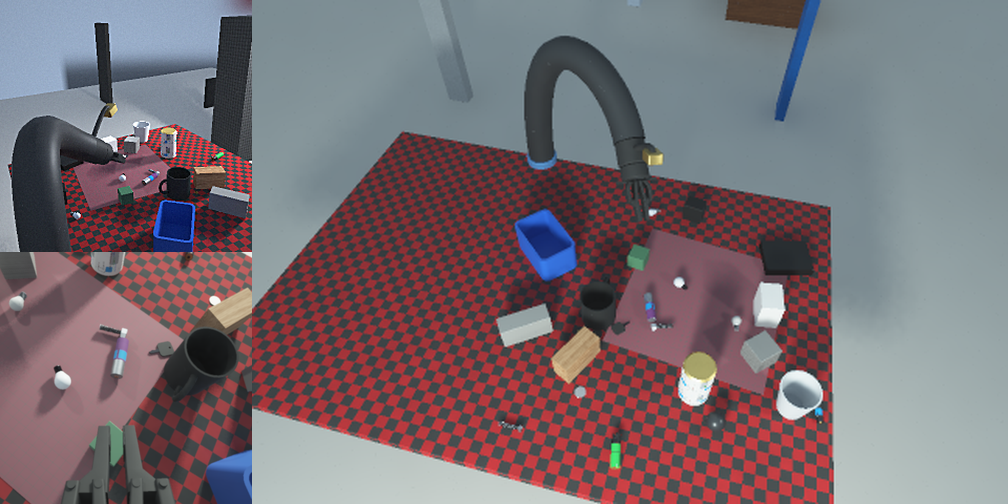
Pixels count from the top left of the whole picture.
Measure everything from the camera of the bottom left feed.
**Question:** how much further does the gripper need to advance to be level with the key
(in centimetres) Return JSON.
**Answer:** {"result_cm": 23.4}

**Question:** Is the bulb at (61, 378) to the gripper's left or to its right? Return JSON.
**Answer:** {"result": "left"}

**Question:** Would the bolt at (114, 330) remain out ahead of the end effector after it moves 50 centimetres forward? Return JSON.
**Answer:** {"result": false}

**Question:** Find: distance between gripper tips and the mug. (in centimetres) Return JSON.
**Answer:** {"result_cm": 26.5}

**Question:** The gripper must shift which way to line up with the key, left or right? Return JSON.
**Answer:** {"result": "right"}

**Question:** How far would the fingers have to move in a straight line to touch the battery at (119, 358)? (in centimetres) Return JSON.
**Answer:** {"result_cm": 19.4}

